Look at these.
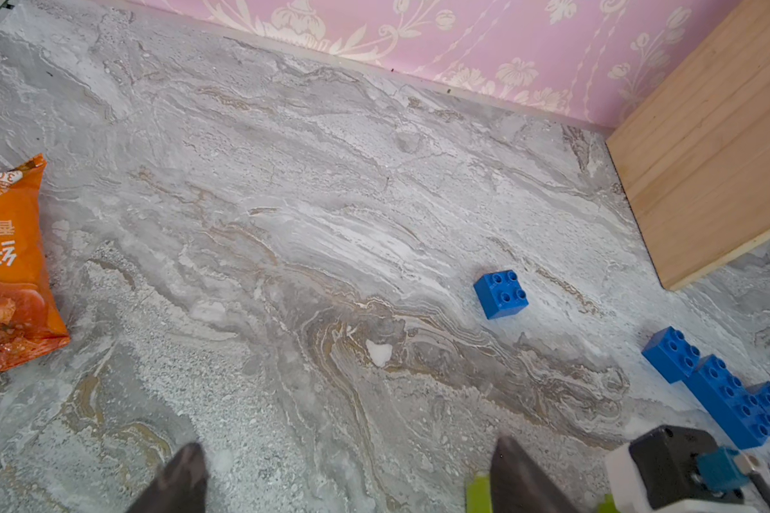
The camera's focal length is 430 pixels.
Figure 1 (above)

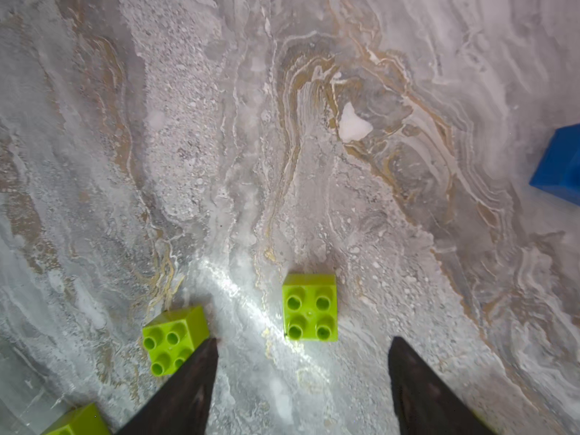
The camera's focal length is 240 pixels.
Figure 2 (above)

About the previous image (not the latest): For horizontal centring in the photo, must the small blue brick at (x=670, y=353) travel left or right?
left
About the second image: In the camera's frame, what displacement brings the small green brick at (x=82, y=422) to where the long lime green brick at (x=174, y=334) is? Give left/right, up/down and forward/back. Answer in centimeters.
right 8, up 7 and back 3
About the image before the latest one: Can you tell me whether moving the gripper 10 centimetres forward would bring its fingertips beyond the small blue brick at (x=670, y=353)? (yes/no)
no
